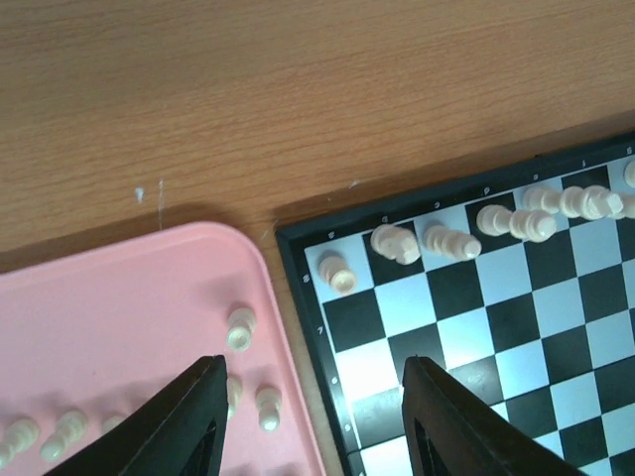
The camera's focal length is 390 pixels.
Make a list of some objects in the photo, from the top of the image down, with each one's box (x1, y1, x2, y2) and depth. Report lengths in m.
1. black and white chessboard: [278, 133, 635, 476], 0.239 m
2. white chess piece: [624, 161, 635, 187], 0.232 m
3. white chess piece: [560, 185, 623, 220], 0.180 m
4. white chess piece: [523, 186, 562, 214], 0.212 m
5. white chess piece: [476, 205, 512, 236], 0.213 m
6. white chess piece: [509, 209, 557, 243], 0.180 m
7. pink tray: [0, 223, 324, 476], 0.219 m
8. white chess piece: [370, 224, 421, 265], 0.190 m
9. white chess piece: [423, 225, 482, 261], 0.188 m
10. white chess piece: [319, 256, 357, 296], 0.195 m
11. white chess piece: [226, 307, 256, 352], 0.214 m
12. white chess piece: [256, 387, 282, 432], 0.227 m
13. white chess piece: [40, 410, 88, 462], 0.214 m
14. white chess piece: [101, 415, 125, 434], 0.223 m

